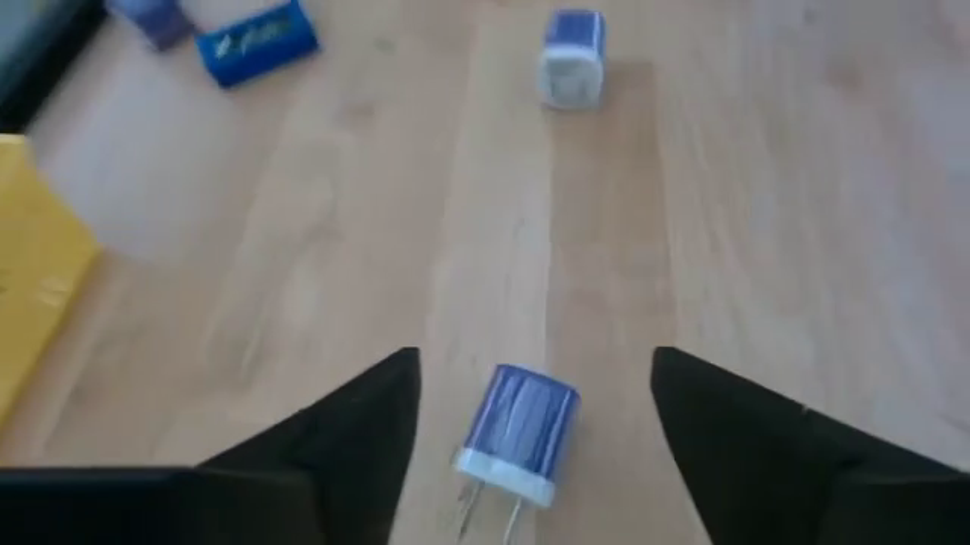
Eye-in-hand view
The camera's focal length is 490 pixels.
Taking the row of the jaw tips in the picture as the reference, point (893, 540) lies below it.
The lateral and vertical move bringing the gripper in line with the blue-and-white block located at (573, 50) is 2.6 centimetres right and 7.5 centimetres up.
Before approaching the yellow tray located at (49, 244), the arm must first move 18.8 centimetres left and 0.1 centimetres up.
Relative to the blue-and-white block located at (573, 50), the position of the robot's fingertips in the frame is lower.
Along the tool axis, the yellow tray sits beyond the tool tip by 9.2 centimetres.
